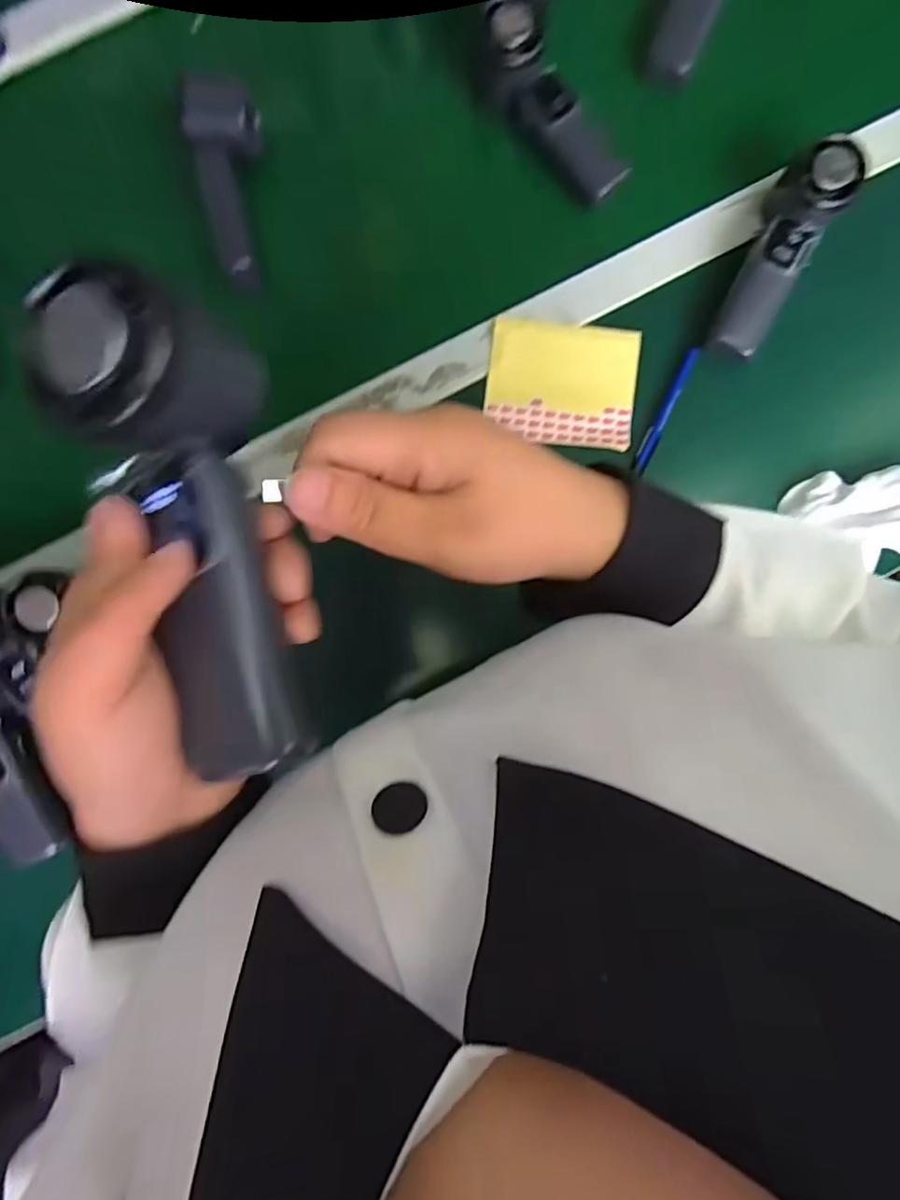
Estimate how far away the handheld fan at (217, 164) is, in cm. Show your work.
Edge pixels: (233, 79), (233, 283)
True size ≈ 16.8 cm
Size in pixels = 283 - 79 = 204 px
Focal length ≈ 580 px
Distance from the camera = focal length · true size / size in pixels = 580 · 16.8 / 204 = 47.8 cm
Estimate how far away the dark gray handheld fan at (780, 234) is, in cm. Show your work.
Edge pixels: (849, 136), (715, 348)
True size ≈ 19.8 cm
Size in pixels = √((849 - 715)² + (348 - 136)²) = 251 px
Distance from the camera = focal length · true size / size in pixels = 580 · 19.8 / 251 = 45.8 cm
